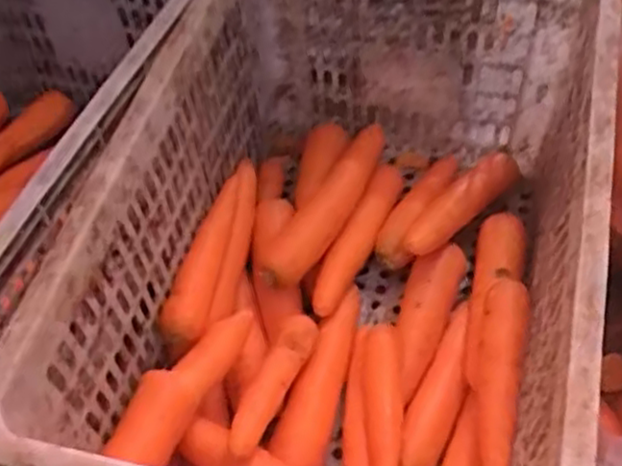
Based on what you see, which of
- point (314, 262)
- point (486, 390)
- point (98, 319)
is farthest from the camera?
point (314, 262)

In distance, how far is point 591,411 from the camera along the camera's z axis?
0.421 meters

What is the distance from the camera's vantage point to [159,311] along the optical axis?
0.649 metres

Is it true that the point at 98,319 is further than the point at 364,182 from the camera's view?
No

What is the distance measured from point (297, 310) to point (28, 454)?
30.5 centimetres

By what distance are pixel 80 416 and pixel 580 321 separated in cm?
35.5

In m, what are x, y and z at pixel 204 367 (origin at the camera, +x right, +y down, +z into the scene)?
(-0.088, 0.112, 0.625)

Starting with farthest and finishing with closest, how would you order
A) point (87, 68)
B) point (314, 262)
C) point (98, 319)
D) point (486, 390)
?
point (87, 68), point (314, 262), point (486, 390), point (98, 319)

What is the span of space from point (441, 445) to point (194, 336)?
232 mm

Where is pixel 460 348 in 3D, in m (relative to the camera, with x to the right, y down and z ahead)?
(0.137, 0.106, 0.681)

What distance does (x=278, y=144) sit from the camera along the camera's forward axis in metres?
0.843

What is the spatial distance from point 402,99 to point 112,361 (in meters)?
0.409

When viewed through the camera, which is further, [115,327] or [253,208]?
[253,208]

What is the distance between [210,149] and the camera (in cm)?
68.0

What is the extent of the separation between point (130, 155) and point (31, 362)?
6.35 inches

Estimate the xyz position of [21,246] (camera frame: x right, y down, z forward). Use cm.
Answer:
(-20.6, 1.0, 54.7)

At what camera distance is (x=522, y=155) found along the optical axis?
797 millimetres

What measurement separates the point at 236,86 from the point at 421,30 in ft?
0.602

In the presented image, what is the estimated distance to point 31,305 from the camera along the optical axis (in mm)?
485

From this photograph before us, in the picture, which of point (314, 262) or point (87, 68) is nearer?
point (314, 262)

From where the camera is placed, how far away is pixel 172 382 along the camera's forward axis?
617mm

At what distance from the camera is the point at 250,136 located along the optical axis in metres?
0.791

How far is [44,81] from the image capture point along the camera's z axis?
0.908m
